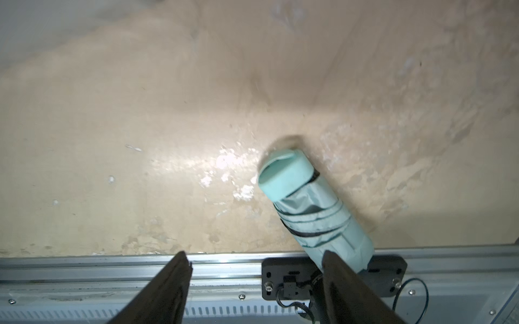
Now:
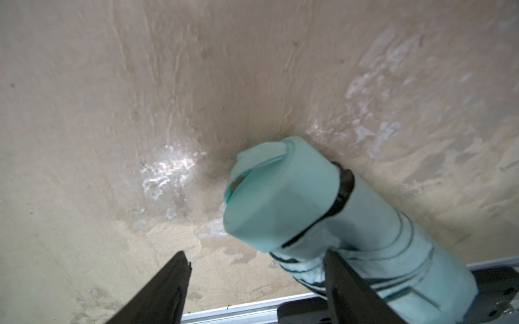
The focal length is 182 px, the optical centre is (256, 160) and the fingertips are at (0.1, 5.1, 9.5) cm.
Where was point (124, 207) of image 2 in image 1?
[202, 168]
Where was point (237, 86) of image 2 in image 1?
[277, 125]
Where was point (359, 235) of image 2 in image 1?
[318, 199]
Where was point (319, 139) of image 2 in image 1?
[307, 155]
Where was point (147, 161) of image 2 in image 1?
[225, 147]
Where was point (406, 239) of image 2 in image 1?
[339, 206]
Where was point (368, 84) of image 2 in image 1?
[329, 136]
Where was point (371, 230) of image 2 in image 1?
[324, 197]
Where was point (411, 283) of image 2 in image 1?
[341, 230]
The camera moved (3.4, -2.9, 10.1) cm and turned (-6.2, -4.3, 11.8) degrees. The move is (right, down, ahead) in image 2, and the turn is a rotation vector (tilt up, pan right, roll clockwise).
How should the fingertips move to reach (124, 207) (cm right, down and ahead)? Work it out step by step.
Match in image 1: (202, 168)
Lens distortion: small
Corrected for the turn = (202, 168) rotated by (6.2, 4.3, -11.8) degrees = (217, 158)
Disparity in x = 217 - 124 = 93 px
Pixels from centre = 217 - 256 = -39 px
Depth = (focal length * move right - pixels from centre * move ahead) / disparity = (182 * 3.4 - (-39) * 10.1) / 93 = (618.8 - (-393.9)) / 93 = 1012.7 / 93 = 10.9 cm
Right of the camera: about -7.9 cm
Down from the camera: about 2.6 cm
Offset = (right, down, depth) - fingertips = (-7.9, 2.6, 10.9) - (0.1, 5.1, 9.5) = (-8.0, -2.5, 1.4) cm
Would closing now pinch that exact spot? no
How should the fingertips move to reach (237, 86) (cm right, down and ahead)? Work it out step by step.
Match in image 1: (277, 125)
Lens distortion: small
Corrected for the turn = (277, 125) rotated by (6.2, 4.3, -11.8) degrees = (282, 99)
Disparity in x = 282 - 237 = 45 px
Pixels from centre = 282 - 256 = 26 px
Depth = (focal length * move right - pixels from centre * move ahead) / disparity = (182 * 3.4 - 26 * 10.1) / 45 = (618.8 - 262.6) / 45 = 356.2 / 45 = 7.9 cm
Right of the camera: about -0.8 cm
Down from the camera: about -3.0 cm
Offset = (right, down, depth) - fingertips = (-0.8, -3.0, 7.9) - (0.1, 5.1, 9.5) = (-0.9, -8.1, -1.6) cm
Would closing now pinch that exact spot? no
